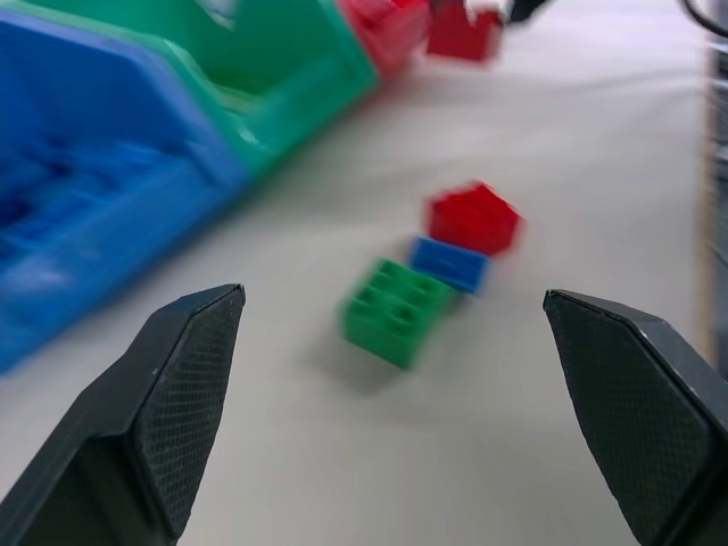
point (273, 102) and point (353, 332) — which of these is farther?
point (273, 102)

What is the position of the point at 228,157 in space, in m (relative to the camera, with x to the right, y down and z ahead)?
(-0.062, -0.054, 0.205)

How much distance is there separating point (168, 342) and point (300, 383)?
0.343ft

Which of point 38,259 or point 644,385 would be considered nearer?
point 644,385

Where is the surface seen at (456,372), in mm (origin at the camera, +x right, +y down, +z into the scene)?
(35, 37, 168)

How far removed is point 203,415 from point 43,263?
0.118 meters

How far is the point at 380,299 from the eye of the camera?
6.68 inches

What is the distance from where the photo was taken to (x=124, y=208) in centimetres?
17.4

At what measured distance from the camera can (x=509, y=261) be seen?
8.11 inches

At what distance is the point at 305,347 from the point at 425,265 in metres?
0.062

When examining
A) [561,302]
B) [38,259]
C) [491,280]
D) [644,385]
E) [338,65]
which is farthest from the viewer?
[338,65]

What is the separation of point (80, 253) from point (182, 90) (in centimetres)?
8.3

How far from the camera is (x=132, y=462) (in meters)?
0.057

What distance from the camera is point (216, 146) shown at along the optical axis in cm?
20.2

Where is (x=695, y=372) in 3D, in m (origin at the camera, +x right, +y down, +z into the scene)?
(0.048, 0.014, 0.064)

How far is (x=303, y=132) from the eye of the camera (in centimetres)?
24.2

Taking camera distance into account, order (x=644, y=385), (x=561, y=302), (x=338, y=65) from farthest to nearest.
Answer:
1. (x=338, y=65)
2. (x=561, y=302)
3. (x=644, y=385)

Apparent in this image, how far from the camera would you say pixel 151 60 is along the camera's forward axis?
7.38 inches

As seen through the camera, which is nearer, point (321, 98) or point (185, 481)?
point (185, 481)

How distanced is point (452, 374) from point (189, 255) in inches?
5.45

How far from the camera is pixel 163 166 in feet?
0.618

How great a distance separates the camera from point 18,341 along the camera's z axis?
15.1cm

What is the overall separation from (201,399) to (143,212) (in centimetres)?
12.9
